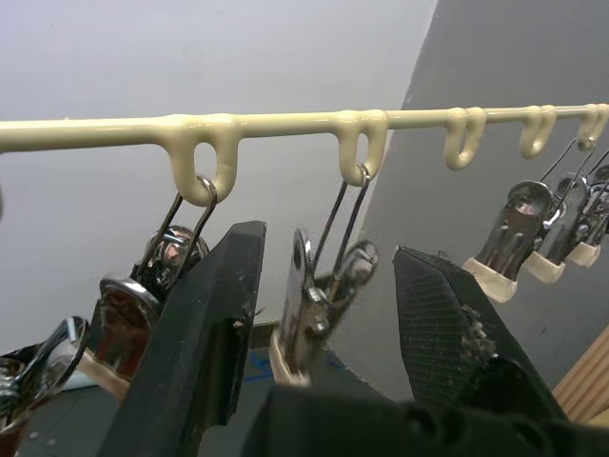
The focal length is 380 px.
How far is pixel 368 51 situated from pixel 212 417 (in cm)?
84.4

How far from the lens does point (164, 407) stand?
0.161 ft

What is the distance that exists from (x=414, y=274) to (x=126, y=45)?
2.082 ft

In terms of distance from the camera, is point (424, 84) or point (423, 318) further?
point (424, 84)

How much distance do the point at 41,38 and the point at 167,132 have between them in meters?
0.586

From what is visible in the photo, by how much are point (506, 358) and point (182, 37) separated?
2.222ft

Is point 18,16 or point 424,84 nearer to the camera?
point 18,16

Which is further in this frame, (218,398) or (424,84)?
(424,84)

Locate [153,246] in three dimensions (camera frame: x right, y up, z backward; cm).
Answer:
(-4.4, -0.6, -10.9)

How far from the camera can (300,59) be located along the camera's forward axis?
72.3 centimetres

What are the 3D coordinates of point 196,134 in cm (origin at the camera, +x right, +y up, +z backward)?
(-2.9, 2.5, -10.0)

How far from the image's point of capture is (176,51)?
0.612 m

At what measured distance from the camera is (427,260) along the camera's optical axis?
92mm

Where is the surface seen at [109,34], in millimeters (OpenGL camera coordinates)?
(-290, 288, -552)

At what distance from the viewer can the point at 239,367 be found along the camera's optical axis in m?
0.068

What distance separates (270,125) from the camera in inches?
4.79

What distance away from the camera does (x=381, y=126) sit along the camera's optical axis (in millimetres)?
139

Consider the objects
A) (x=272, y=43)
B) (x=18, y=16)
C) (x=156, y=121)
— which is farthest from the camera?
(x=272, y=43)

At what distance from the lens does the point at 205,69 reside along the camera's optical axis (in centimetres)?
64.9

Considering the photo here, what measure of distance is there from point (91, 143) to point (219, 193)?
47mm

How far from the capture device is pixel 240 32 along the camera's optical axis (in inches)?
25.46

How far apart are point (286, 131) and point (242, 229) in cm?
4.6

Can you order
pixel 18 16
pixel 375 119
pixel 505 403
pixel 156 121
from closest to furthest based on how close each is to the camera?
pixel 505 403 < pixel 156 121 < pixel 375 119 < pixel 18 16
